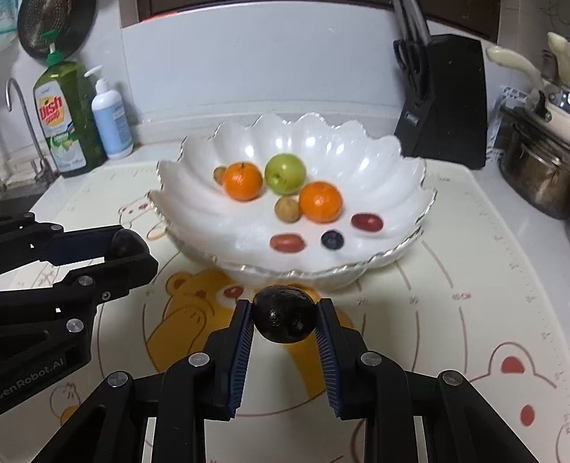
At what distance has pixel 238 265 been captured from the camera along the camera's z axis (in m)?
0.168

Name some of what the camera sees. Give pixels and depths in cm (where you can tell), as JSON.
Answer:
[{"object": "blueberry", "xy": [332, 239], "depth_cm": 25.6}, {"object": "black knife block", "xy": [443, 106], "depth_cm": 33.4}, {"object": "sink tap", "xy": [32, 132]}, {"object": "white pump bottle", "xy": [112, 119], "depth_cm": 39.3}, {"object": "green fruit", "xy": [285, 173], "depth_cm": 29.9}, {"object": "white scalloped bowl", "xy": [405, 178], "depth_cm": 28.1}]

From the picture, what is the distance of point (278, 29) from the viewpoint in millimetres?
368

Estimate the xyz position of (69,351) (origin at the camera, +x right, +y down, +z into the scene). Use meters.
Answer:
(-0.078, 0.043, 0.070)

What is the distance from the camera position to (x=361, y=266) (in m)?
0.169

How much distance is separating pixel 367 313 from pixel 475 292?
123 millimetres

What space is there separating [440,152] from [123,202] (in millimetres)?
493

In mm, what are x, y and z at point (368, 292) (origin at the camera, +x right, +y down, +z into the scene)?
(74, 54, 235)

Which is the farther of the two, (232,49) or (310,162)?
(232,49)

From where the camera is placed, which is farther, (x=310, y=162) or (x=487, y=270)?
(x=310, y=162)

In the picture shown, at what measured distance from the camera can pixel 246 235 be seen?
27.8 cm

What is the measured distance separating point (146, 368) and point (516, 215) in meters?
0.513

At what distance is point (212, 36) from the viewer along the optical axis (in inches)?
14.58

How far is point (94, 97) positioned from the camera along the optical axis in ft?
1.236

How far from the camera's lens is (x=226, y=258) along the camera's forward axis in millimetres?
246

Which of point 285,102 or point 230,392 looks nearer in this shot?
point 230,392

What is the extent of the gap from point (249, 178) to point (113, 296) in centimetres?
21.3

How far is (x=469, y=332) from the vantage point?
0.195m
